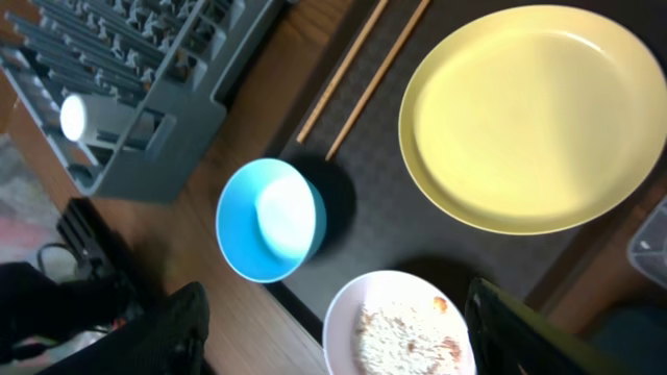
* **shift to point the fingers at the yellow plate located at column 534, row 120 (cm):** 16.6 to the right, 0.6 up
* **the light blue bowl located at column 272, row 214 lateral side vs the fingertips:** left
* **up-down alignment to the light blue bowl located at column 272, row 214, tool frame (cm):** 11.3 down
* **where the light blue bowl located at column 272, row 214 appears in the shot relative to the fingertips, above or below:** above
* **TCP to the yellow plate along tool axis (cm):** 20.3
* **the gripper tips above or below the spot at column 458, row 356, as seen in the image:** above
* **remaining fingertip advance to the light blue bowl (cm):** 25.8
